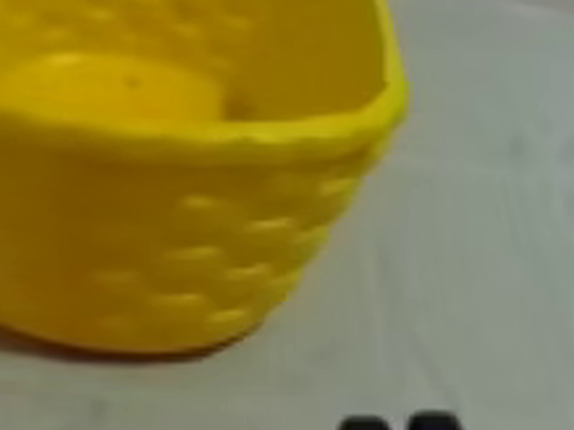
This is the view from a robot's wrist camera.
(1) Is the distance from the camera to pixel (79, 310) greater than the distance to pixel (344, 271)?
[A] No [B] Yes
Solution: [A] No
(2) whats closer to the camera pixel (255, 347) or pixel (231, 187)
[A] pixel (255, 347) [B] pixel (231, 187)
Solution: [B] pixel (231, 187)
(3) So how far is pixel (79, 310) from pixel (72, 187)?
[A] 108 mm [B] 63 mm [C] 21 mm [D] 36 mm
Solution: [B] 63 mm
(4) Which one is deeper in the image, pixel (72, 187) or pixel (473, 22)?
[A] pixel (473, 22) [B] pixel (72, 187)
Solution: [A] pixel (473, 22)
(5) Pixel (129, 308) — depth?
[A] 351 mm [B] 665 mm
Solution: [A] 351 mm
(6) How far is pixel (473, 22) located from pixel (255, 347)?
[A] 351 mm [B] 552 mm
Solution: [A] 351 mm
